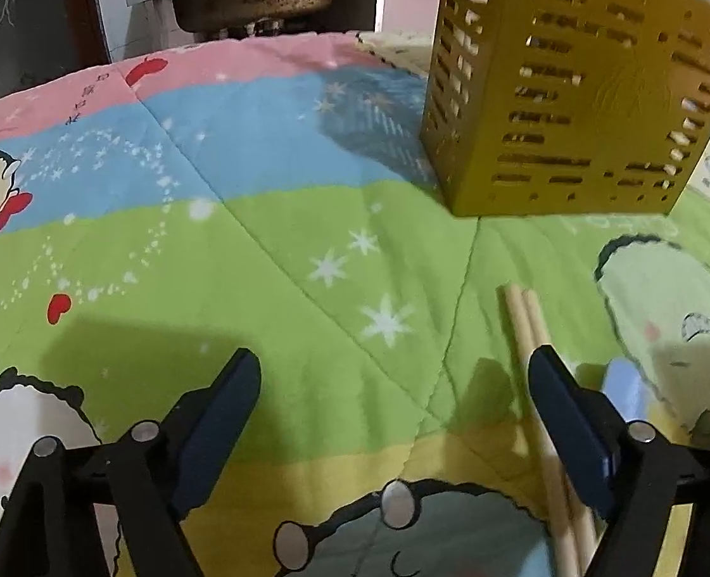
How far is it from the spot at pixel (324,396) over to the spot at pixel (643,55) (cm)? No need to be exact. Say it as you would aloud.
Eighteen centimetres
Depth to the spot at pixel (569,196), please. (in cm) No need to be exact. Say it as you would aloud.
Seventeen centimetres
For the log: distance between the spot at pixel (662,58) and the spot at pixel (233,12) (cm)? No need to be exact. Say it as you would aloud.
Ninety-six centimetres
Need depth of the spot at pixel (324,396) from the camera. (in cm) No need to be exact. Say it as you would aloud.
Twelve centimetres
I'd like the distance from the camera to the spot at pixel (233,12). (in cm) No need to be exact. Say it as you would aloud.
Seventy-five centimetres
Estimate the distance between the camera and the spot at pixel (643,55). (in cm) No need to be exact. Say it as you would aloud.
Ten centimetres
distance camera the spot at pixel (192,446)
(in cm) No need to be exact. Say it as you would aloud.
Eight centimetres
